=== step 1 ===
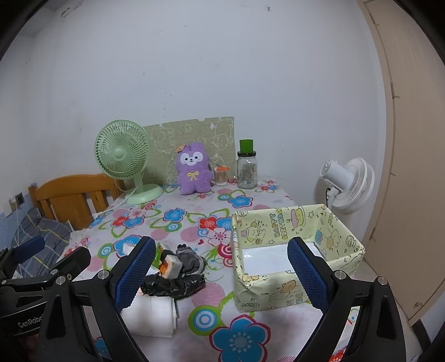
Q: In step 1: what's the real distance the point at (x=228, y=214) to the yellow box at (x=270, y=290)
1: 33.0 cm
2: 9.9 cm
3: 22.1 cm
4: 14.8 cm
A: 1
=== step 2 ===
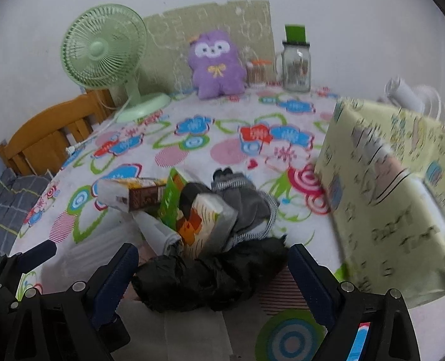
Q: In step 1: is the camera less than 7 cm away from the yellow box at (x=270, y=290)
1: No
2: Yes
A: 1
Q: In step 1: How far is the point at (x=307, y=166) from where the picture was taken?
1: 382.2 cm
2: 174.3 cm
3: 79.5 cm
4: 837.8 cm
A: 3
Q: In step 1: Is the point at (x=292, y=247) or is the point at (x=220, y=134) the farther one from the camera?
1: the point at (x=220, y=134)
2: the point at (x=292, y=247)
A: 1
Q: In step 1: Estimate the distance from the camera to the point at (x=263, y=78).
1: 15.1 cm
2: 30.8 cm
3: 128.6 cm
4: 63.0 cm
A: 4
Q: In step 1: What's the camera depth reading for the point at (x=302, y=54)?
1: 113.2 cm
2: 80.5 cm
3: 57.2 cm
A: 3
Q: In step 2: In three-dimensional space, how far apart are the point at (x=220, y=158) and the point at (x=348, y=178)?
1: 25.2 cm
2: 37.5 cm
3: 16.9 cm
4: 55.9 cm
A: 3
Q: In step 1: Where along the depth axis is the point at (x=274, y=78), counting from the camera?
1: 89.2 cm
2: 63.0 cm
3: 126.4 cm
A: 2
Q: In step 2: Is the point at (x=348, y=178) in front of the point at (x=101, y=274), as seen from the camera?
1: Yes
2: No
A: 2
